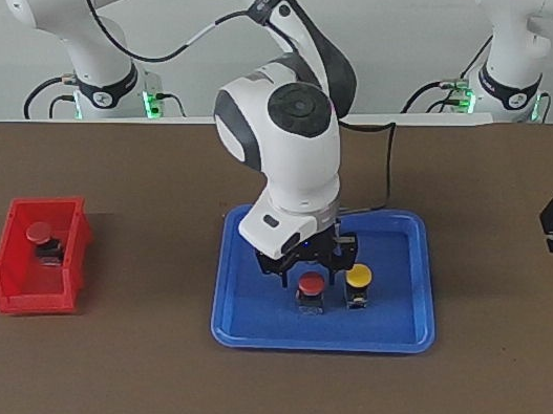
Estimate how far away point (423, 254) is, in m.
1.053
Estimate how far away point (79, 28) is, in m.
1.138
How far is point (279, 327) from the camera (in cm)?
98.9
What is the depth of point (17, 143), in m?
1.205
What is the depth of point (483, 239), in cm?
109.5
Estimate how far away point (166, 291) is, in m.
1.020
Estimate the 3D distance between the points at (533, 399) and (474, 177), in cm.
42.8
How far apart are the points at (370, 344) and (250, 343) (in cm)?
17.8
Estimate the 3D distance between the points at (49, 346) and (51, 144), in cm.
42.9
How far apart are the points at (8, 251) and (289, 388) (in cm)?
47.5
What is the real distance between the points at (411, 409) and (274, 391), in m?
0.198
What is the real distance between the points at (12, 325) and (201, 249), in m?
0.311
